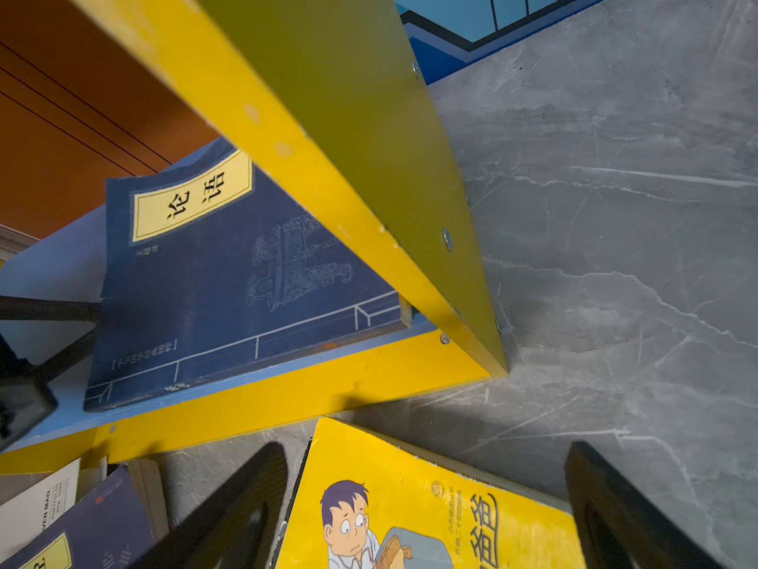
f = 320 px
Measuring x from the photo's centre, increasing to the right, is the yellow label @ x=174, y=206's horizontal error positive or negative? Negative
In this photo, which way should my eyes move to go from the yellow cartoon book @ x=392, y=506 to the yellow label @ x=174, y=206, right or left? Left
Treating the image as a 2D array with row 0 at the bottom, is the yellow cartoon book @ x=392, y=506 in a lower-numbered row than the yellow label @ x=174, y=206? Yes
